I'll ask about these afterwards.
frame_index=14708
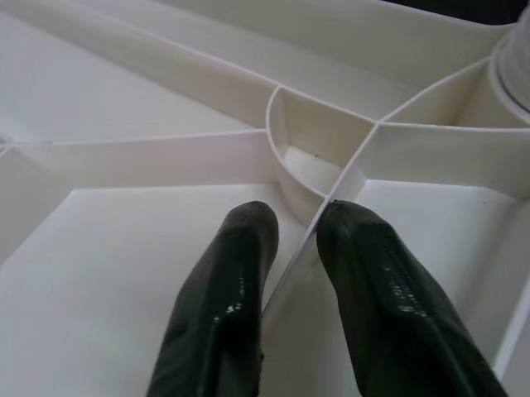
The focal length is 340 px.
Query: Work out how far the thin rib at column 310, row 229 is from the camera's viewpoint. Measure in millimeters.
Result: 95 mm.
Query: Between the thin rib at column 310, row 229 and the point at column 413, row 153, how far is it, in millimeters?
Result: 46 mm.
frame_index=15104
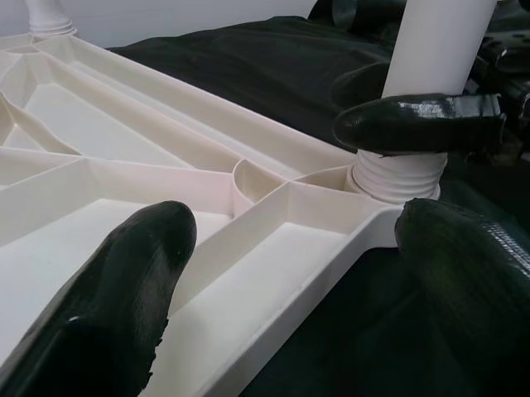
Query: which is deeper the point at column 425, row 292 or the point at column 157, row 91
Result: The point at column 157, row 91.
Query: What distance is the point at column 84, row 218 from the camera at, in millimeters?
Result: 178 mm.
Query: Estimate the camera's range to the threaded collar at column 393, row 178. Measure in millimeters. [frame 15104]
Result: 146 mm.
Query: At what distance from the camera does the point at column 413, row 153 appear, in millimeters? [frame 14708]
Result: 111 mm.
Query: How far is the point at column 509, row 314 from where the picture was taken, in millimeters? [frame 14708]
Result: 75 mm.
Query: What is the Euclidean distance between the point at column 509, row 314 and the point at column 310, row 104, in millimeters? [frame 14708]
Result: 90 mm.
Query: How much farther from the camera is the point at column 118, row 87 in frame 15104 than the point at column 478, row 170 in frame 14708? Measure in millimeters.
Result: 200 mm.
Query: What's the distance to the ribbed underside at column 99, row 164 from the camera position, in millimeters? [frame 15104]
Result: 176 mm.
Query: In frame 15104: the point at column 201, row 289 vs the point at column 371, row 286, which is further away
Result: The point at column 371, row 286.
